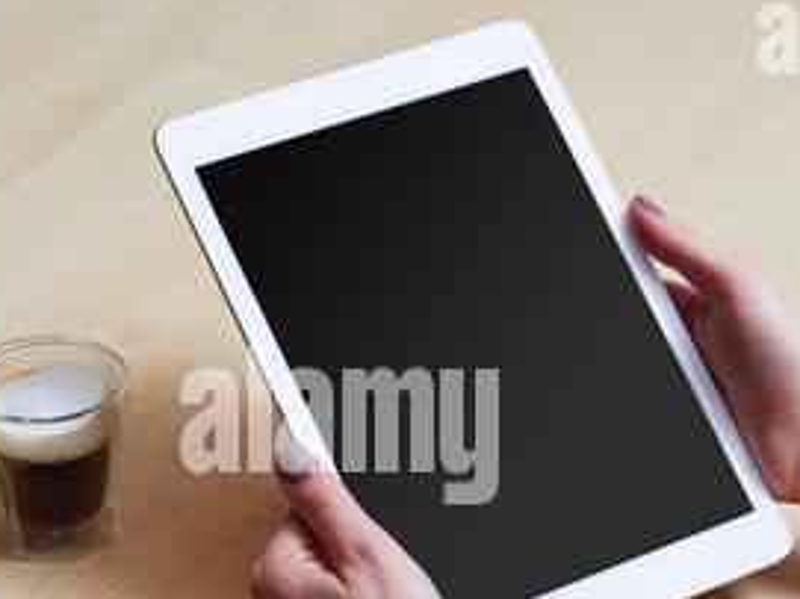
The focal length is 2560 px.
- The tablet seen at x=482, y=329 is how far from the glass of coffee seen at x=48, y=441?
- 16.1 centimeters
